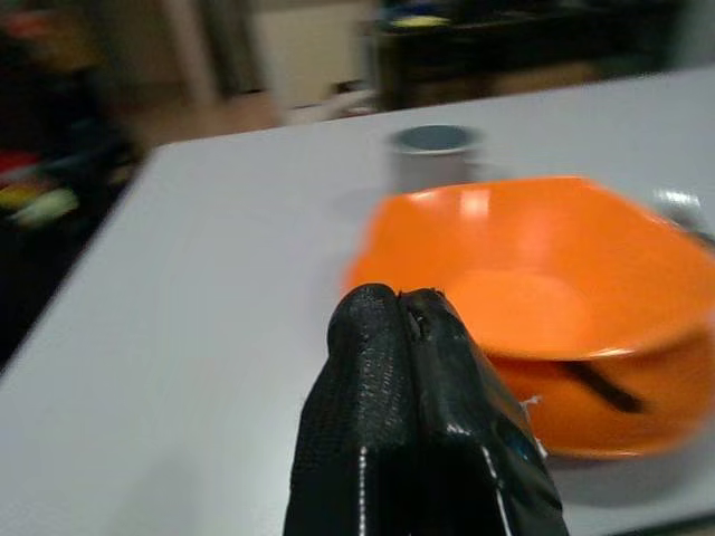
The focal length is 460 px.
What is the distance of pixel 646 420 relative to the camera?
0.214 m

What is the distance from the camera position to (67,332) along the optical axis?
1.207ft

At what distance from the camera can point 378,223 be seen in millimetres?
324

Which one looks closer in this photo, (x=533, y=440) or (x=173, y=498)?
(x=533, y=440)

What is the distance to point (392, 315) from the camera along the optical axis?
0.078m

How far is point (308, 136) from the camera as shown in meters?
0.794

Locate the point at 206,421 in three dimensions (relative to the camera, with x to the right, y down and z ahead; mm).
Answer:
(-96, 96, 280)

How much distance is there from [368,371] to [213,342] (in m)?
0.299

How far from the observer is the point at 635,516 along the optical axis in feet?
0.695

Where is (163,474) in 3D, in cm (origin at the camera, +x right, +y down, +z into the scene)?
(-11.0, 11.6, 25.3)

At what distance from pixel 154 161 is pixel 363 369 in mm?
773

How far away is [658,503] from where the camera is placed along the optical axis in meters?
0.216

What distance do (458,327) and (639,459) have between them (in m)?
0.222

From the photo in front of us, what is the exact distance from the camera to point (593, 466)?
235 mm

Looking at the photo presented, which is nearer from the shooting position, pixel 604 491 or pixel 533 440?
pixel 533 440

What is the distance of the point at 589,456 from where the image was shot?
0.676 feet

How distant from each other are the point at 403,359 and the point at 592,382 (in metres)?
0.195

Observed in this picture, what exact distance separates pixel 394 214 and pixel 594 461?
0.197 m

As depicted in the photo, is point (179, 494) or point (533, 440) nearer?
point (533, 440)

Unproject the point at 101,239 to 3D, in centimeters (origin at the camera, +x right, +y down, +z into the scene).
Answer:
(-28.8, -3.0, 50.1)

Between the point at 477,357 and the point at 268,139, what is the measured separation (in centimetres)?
78.1
